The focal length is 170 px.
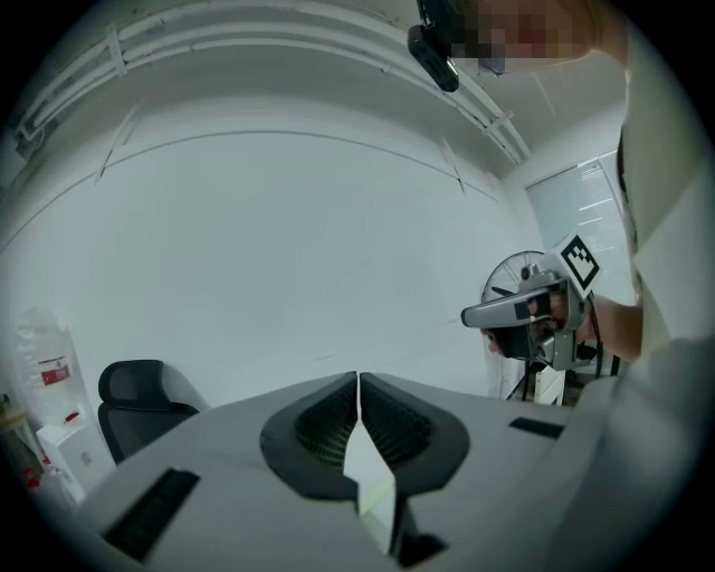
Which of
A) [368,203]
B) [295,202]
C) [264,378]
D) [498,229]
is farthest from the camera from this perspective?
[498,229]

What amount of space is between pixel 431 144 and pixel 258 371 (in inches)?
77.55

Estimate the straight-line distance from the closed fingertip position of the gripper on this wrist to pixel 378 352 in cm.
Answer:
65.4

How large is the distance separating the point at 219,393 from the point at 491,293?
1632 mm

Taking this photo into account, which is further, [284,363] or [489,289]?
[489,289]

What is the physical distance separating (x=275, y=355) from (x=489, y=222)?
1942 mm

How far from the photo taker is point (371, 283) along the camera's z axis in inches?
29.33

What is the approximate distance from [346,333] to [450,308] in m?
0.652

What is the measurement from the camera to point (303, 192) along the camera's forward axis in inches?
26.48

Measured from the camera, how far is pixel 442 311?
35.33 inches

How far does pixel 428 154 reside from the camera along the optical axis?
1.090 meters

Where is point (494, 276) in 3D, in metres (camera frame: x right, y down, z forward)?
(0.997, -0.076, 1.029)

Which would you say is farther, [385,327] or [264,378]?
[385,327]

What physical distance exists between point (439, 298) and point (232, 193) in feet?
3.728

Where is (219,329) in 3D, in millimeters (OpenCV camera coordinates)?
(-494, 152, 498)

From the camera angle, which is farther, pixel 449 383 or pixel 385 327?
pixel 449 383

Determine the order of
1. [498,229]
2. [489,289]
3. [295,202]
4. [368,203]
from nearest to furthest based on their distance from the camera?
1. [295,202]
2. [368,203]
3. [489,289]
4. [498,229]

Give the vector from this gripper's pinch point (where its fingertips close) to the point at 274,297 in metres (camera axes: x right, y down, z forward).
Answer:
(-0.315, -0.013, 0.478)

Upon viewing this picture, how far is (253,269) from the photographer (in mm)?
568

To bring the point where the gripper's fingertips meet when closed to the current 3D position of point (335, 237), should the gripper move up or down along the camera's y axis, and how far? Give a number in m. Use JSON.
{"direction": "up", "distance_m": 0.267}

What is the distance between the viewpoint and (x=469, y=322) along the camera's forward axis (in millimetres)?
188

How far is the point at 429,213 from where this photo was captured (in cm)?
95.9

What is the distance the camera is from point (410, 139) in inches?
41.03

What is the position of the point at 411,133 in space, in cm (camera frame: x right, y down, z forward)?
(44.9, -126.8, 106.9)

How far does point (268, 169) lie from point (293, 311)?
0.645 m

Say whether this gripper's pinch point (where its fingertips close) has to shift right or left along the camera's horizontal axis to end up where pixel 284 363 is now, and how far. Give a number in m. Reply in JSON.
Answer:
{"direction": "left", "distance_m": 0.279}

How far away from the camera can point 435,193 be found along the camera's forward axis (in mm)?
1019
